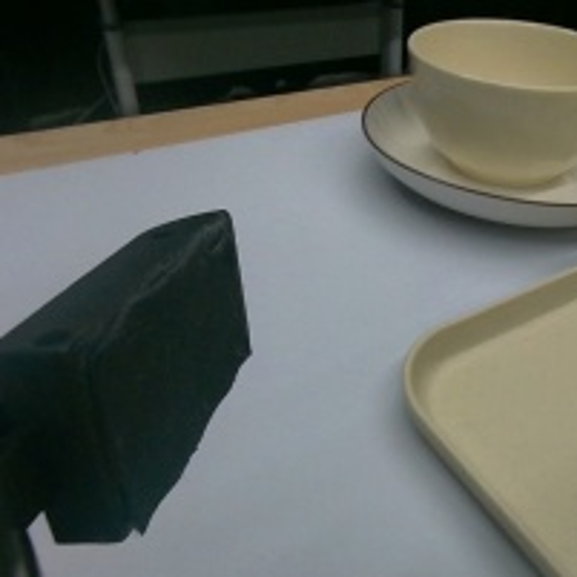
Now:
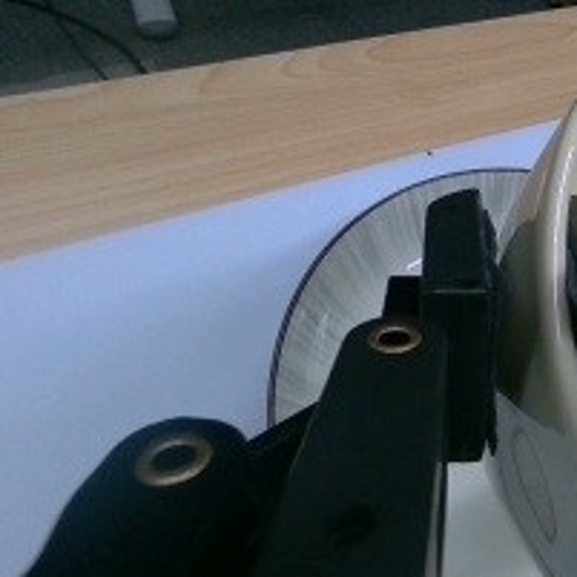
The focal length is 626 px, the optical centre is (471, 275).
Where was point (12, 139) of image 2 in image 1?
[171, 125]
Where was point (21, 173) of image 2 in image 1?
[180, 135]
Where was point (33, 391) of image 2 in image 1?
[223, 177]
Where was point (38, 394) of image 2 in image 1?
[226, 178]
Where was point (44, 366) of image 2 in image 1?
[226, 170]
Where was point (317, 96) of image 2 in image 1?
[346, 102]
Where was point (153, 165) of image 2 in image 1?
[256, 129]
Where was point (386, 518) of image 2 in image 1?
on the gripper
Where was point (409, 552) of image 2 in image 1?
on the gripper
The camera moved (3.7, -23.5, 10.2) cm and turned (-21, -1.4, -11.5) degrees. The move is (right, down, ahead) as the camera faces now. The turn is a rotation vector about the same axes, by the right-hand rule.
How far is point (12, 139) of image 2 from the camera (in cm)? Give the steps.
Same point in image 1: (171, 125)
Lens distortion: small
With the camera's turn undone = (171, 125) rotated by (21, 1.4, 11.5) degrees = (200, -222)
Disparity in y = -222 − 139 = -361 px
Pixels from centre = -222 − 275 = -497 px
Depth = (focal length × move down − pixels from centre × move ahead) / disparity = (626 × (-23.5) − (-497) × 10.2) / (-361) = (-14711 − (-5069.4)) / (-361) = -9641.6 / (-361) = 26.7 cm
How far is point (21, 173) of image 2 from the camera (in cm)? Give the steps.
Same point in image 1: (180, 135)
Lens distortion: small
With the camera's turn undone = (180, 135) rotated by (21, 1.4, 11.5) degrees = (210, -205)
Disparity in y = -205 − 173 = -378 px
Pixels from centre = -205 − 275 = -480 px
Depth = (focal length × move down − pixels from centre × move ahead) / disparity = (626 × (-23.5) − (-480) × 10.2) / (-378) = (-14711 − (-4896)) / (-378) = -9815 / (-378) = 26.0 cm
